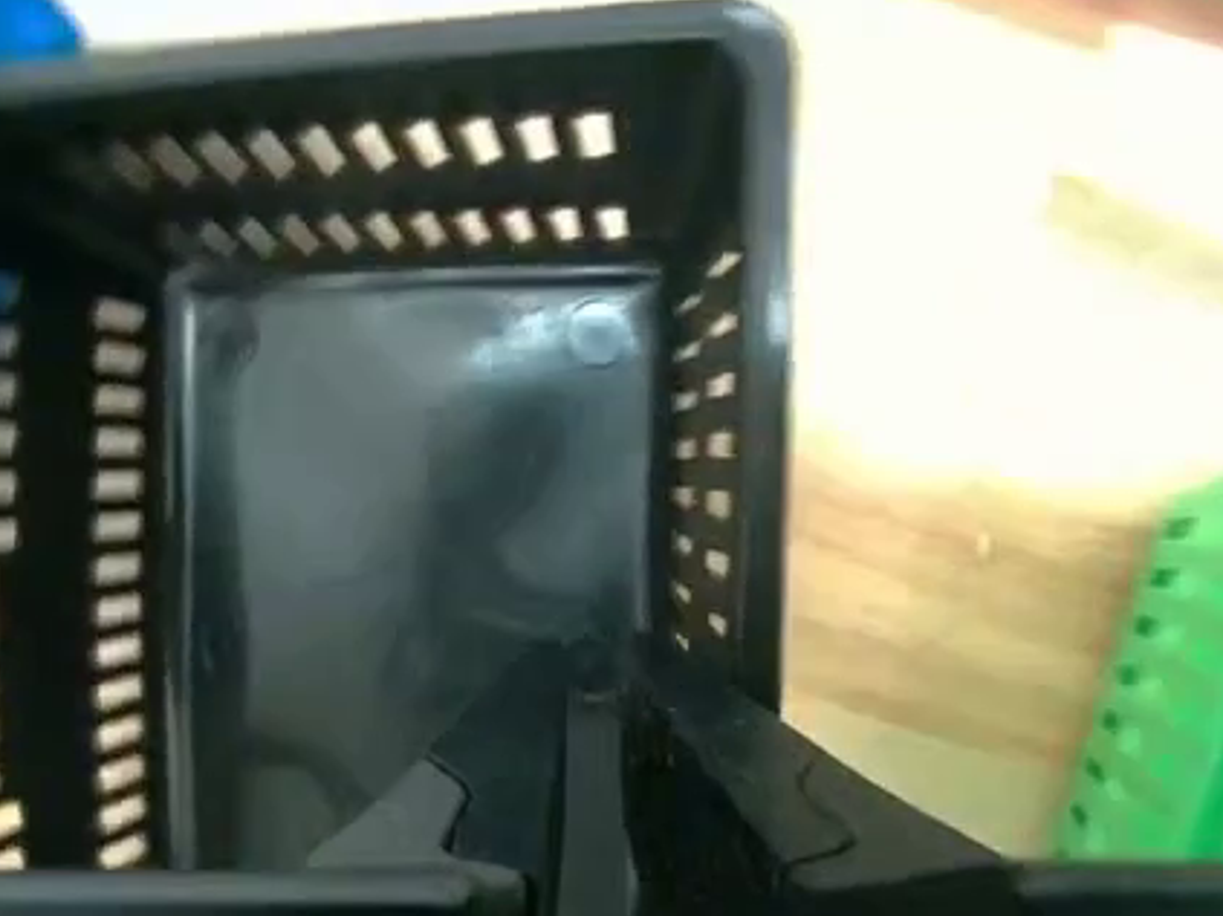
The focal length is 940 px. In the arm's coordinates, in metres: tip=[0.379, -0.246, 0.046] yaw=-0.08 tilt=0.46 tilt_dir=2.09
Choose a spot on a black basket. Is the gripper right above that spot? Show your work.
Black basket: at (348, 455)
Going straight down, the gripper lands at: (640, 630)
Gap right in the picture ≈ -0.050 m
Gap up in the picture ≈ 0.029 m
Picture right, in the arm's axes = (cos(yaw), sin(yaw)) = (cos(-0.08), sin(-0.08)) = (0.997, -0.080)
Picture up, in the arm's axes = (-sin(yaw), cos(yaw)) = (0.080, 0.997)
Move = gap right × picture right + gap up × picture up = -0.050 × (0.997, -0.080) + 0.029 × (0.080, 0.997) = (-0.048, 0.033) m
Goal = tip + move = (0.379, -0.246) + (-0.048, 0.033) = (0.331, -0.213) m
Distance to move = √((-0.048)² + 0.033²) = 0.058 m
Lined up (within 0.02 m)? 0.058 ≥ 0.02, so no
